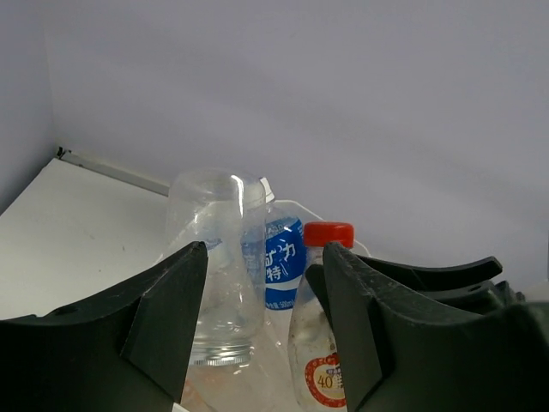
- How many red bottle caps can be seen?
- Just one
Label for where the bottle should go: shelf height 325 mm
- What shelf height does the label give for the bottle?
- 325 mm
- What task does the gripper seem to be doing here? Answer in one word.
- Grasping
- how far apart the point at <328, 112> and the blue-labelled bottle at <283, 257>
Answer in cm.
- About 31.2 centimeters.
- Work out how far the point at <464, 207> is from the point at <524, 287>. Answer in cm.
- About 35.3 centimeters.
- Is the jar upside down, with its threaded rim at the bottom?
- Yes, it is.
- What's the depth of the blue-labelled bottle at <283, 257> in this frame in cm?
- About 29.6 centimeters.
